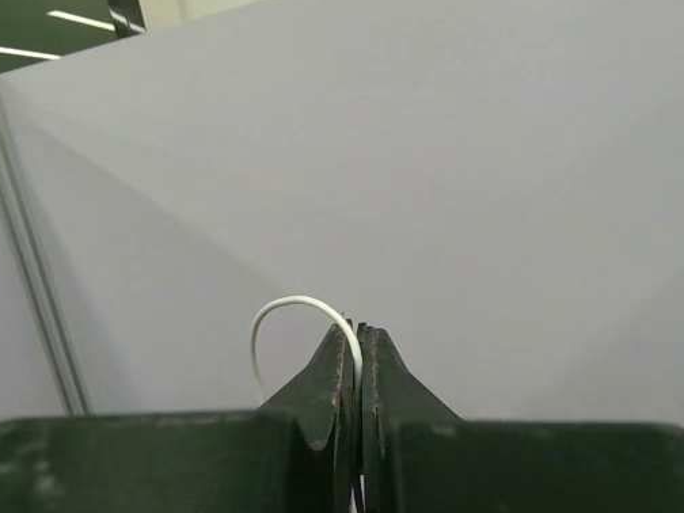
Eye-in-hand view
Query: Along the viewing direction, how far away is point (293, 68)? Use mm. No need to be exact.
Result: About 619 mm from the camera.
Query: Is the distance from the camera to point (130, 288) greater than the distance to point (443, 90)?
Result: yes
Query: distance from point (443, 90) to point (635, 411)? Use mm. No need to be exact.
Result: My estimate is 410 mm.
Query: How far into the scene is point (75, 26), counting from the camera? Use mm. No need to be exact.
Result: 2697 mm.
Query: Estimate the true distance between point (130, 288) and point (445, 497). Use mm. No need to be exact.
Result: approx 807 mm
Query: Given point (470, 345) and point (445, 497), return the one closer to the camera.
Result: Point (445, 497), it seems.
